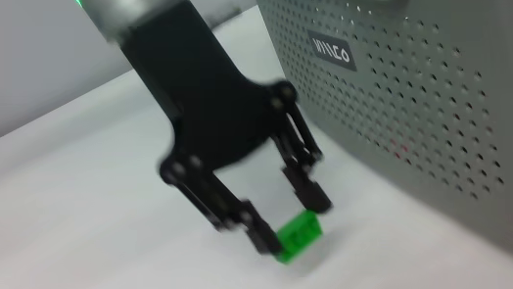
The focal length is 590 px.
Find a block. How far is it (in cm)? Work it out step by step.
Pixel: (298, 235)
Edges: (286, 224), (305, 248)
Size in the image = √((305 − 286)² + (248 − 224)²) = 31 px
Actual size ≈ 1.9 cm
Distance = focal length × actual size / size in the image = 590 × 1.9 / 31 = 36.2 cm
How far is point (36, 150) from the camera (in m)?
0.715
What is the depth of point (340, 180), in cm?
44.3
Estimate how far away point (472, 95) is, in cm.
28.2
